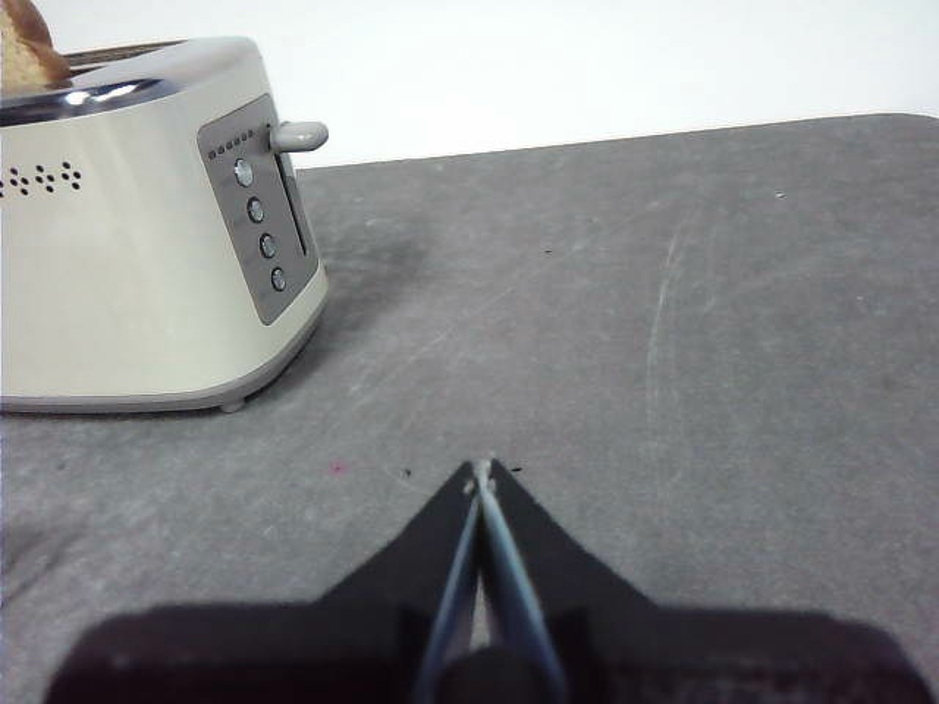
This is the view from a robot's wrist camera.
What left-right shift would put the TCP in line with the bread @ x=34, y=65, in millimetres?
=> 219 millimetres to the left
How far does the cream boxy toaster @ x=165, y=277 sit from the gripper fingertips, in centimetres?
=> 26.6 centimetres
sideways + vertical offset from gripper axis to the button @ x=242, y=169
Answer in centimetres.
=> 12.5 centimetres to the left and 3.4 centimetres up
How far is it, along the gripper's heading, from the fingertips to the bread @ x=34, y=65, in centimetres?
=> 24.7 centimetres
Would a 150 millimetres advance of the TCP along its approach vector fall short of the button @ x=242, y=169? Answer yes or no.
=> yes
